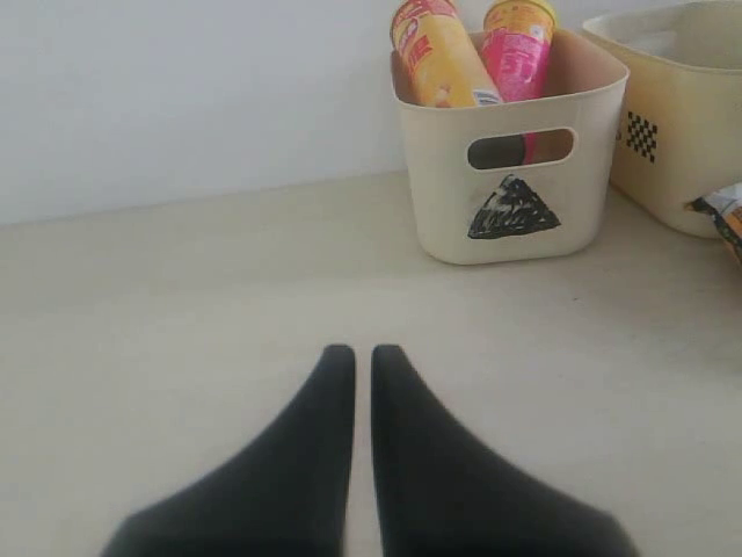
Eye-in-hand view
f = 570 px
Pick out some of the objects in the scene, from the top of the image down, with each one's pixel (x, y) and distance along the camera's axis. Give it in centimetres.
pink chip can: [516, 44]; 52.7 cm
orange chip can: [441, 59]; 48.6 cm
beige plastic bin: [679, 143]; 45.0 cm
beige plastic bin: [464, 215]; 45.8 cm

